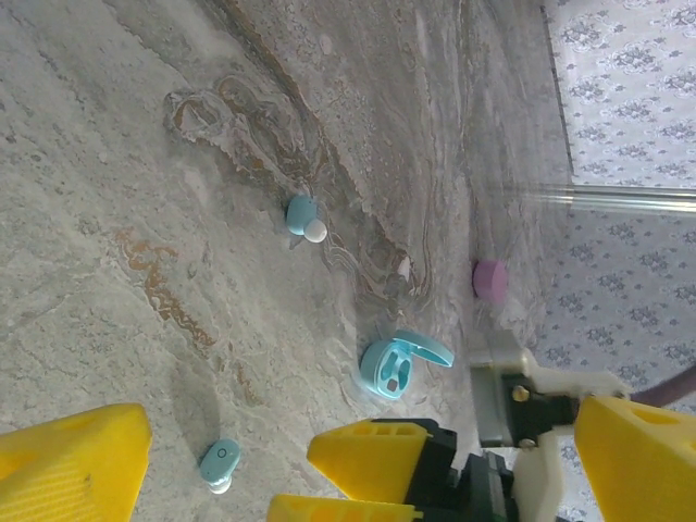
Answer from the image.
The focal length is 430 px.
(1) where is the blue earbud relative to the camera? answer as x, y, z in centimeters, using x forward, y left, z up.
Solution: (22.9, 2.6, 2.4)
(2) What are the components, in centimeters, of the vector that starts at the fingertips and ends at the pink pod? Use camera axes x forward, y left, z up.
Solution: (37.2, -14.7, 1.7)
